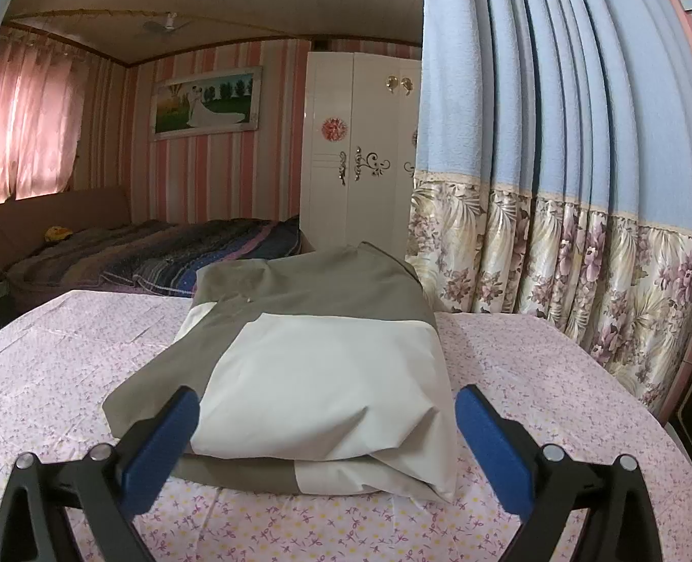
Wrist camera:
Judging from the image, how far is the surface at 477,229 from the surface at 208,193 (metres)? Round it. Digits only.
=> 3.22
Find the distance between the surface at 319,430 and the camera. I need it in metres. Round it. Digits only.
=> 0.16
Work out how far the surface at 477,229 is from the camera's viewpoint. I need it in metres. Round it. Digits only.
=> 0.52
